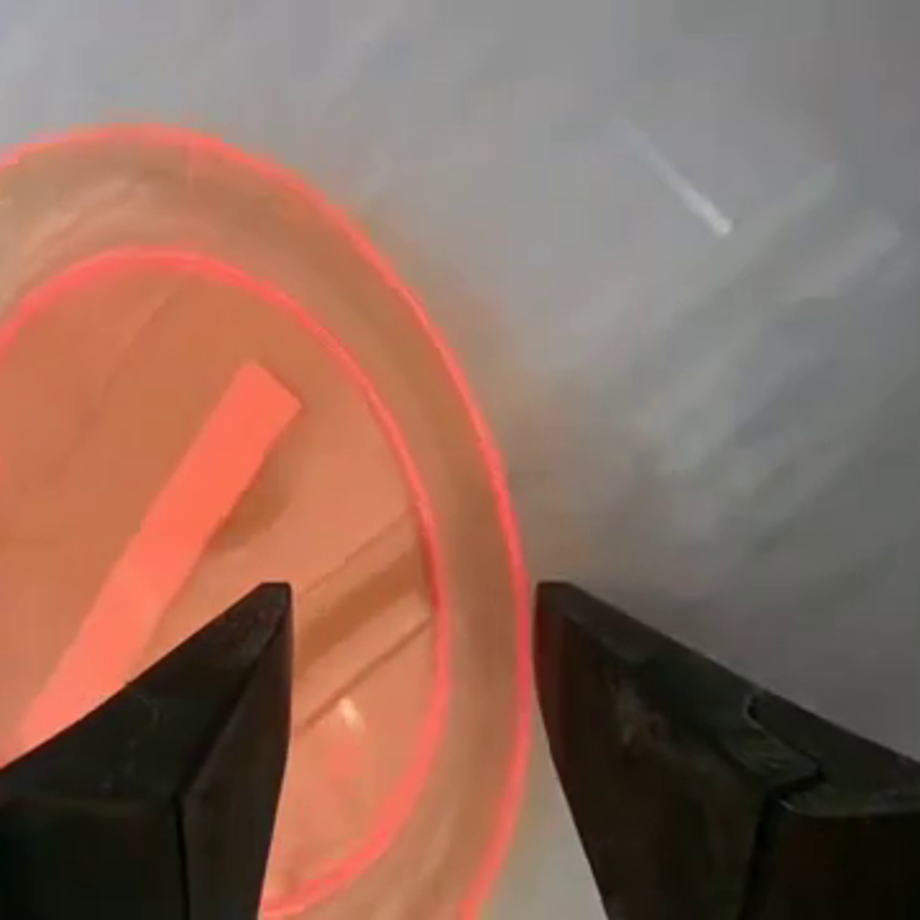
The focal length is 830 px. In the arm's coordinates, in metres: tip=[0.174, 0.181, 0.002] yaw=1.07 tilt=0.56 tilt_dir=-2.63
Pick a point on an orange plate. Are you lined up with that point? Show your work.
Orange plate: at (103, 397)
Spot straight below the gripper: (489, 577)
Offset right in the picture ≈ -0.083 m
Offset up in the picture ≈ 0.030 m
Picture right, in the arm's axes = (cos(yaw), sin(yaw)) = (cos(1.07), sin(1.07)) = (0.480, 0.877)
Picture up, in the arm's axes = (-sin(yaw), cos(yaw)) = (-0.877, 0.480)
Move = offset right × picture right + offset up × picture up = -0.083 × (0.480, 0.877) + 0.030 × (-0.877, 0.480) = (-0.066, -0.058) m
Goal = tip + move = (0.174, 0.181) + (-0.066, -0.058) = (0.108, 0.123) m
Distance to move = √((-0.066)² + (-0.058)²) = 0.088 m
Lined up (within 0.02 m)? 0.088 ≥ 0.02, so no
